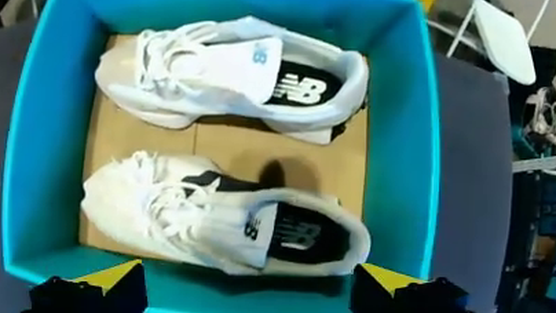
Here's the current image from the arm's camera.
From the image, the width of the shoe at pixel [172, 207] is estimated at 78mm.
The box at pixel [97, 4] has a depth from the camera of 267mm.
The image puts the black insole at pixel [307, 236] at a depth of 286mm.
